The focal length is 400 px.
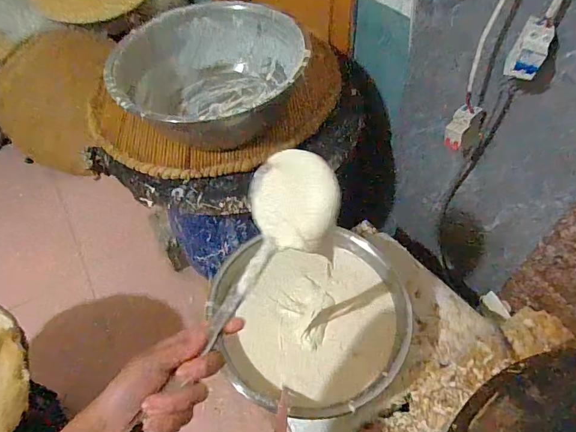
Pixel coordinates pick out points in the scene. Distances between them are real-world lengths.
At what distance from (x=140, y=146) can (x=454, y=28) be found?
25.67 inches

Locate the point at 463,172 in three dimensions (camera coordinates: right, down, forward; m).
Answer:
(0.385, -0.095, 0.871)

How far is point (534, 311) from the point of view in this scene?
81.8 cm

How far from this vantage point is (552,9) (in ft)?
1.774

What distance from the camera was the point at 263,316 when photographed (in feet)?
2.496

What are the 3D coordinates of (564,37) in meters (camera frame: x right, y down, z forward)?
(0.396, -0.256, 0.569)

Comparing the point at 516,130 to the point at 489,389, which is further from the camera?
the point at 516,130

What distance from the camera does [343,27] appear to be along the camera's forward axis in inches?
40.09

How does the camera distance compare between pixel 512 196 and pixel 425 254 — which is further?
pixel 425 254

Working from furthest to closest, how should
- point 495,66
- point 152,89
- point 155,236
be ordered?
point 155,236
point 152,89
point 495,66

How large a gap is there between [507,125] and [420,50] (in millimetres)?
249

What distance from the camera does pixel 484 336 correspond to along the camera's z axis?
0.800 metres

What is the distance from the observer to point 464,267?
1.008m

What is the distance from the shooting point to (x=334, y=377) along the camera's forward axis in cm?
71.4

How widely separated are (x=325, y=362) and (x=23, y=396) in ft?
2.038

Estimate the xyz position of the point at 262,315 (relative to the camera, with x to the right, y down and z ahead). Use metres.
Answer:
(-0.048, 0.190, 0.762)

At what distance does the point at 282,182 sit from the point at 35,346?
2.344ft

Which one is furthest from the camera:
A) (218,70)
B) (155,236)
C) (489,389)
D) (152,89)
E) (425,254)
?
(155,236)

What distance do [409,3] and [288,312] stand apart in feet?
2.196

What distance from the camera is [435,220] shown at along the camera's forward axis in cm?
101.7

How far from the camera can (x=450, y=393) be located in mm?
738

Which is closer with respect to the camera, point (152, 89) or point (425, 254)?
point (152, 89)

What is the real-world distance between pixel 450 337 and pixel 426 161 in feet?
1.316
